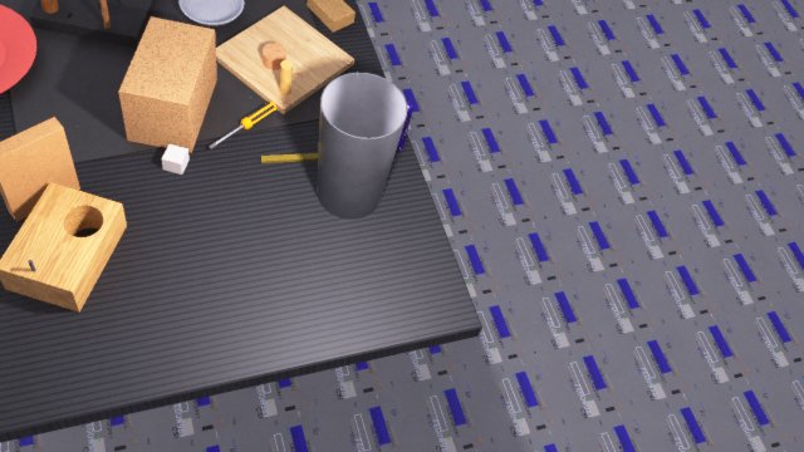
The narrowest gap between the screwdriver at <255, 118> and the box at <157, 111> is 2 centimetres.
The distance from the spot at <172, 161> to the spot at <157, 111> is 6 centimetres.
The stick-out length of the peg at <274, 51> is 2 centimetres.
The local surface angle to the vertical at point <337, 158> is 3°.
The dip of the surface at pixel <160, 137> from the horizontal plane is 90°.
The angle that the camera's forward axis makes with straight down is 34°.
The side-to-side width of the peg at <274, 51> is 3 centimetres.
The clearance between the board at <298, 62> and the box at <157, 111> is 2 centimetres.
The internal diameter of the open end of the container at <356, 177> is 9 centimetres.
